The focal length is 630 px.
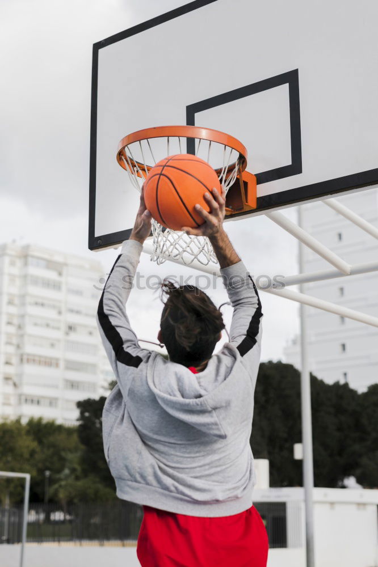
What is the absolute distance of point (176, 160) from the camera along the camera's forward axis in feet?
8.93

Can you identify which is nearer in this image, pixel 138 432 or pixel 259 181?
pixel 138 432

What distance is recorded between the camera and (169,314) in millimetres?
1997

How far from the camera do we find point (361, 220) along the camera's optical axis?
15.9ft

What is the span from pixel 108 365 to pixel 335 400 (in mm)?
46189

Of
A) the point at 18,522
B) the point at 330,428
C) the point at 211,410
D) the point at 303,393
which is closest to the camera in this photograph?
the point at 211,410

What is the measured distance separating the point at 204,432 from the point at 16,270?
201 ft

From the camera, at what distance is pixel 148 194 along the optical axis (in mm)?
2646

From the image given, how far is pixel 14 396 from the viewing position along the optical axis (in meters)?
55.7

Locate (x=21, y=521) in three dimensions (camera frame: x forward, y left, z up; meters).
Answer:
(19.55, 5.21, -7.42)

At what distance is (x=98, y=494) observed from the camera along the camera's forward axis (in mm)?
31750

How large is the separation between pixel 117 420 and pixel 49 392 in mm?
57953

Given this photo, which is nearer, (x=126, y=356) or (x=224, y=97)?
(x=126, y=356)

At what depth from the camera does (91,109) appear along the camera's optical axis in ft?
14.8

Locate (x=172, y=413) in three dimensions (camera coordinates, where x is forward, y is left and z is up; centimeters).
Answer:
(186, 5, -38)

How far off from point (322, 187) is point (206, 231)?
125 centimetres

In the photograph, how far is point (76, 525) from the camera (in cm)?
1778

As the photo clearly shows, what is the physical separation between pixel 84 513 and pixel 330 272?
583 inches

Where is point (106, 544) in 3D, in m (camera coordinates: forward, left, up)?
(16.77, 2.19, -6.97)

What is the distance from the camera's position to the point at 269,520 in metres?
14.1

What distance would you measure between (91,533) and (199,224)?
16.6 metres

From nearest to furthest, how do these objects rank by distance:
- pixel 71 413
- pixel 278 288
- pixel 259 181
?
pixel 259 181 < pixel 278 288 < pixel 71 413

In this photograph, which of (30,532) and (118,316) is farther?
(30,532)
